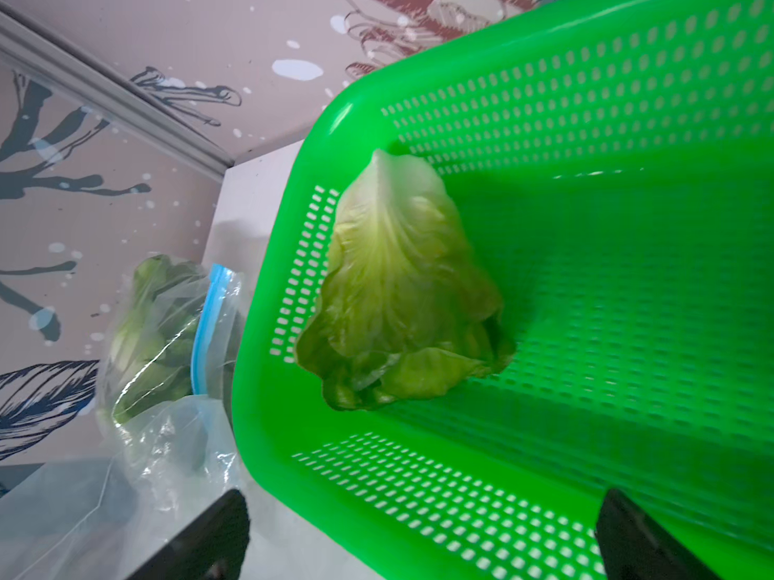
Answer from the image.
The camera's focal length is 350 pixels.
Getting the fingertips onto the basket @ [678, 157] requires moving 155 mm right, 67 mm up and 168 mm forward.
